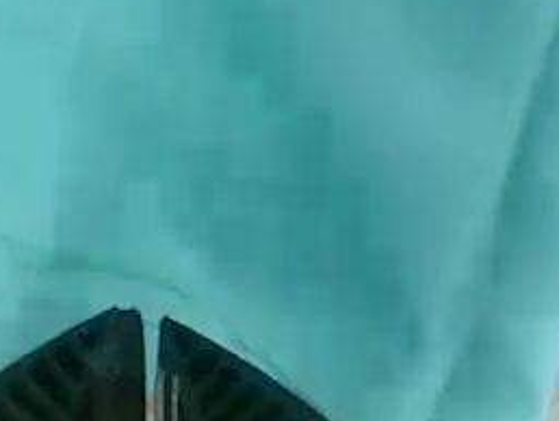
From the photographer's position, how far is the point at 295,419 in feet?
0.364

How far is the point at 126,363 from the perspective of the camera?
12.1 centimetres

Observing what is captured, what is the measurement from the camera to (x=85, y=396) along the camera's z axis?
11.4 cm

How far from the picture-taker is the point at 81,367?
119 mm

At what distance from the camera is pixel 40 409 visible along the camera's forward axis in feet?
0.360

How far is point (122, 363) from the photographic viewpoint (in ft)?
0.395
